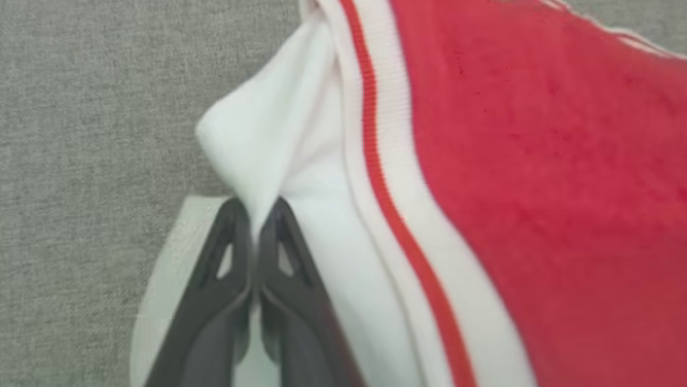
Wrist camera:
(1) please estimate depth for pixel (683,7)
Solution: approximately 18.1 cm
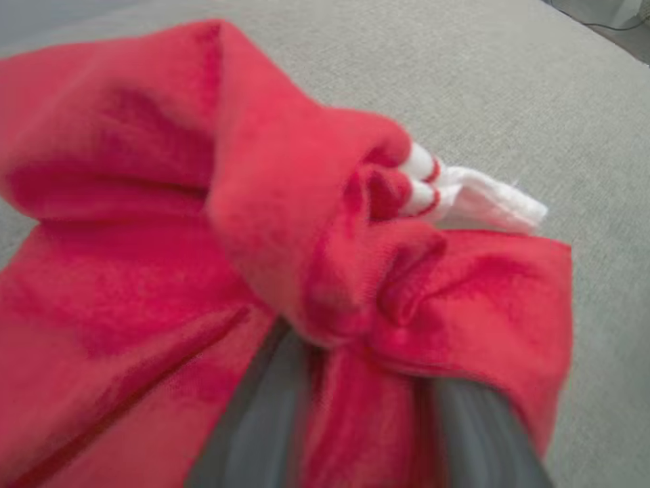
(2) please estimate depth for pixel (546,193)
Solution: approximately 19.6 cm
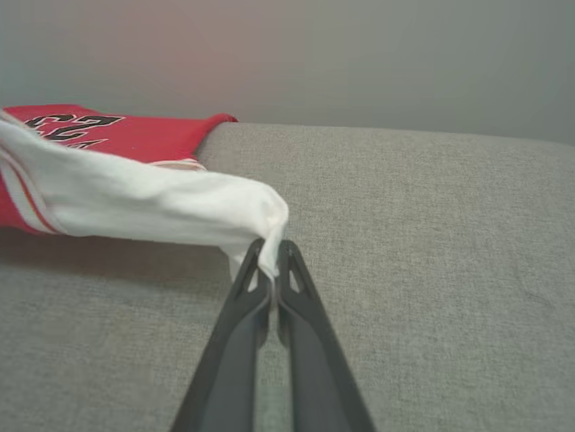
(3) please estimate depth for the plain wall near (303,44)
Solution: approximately 40.1 cm
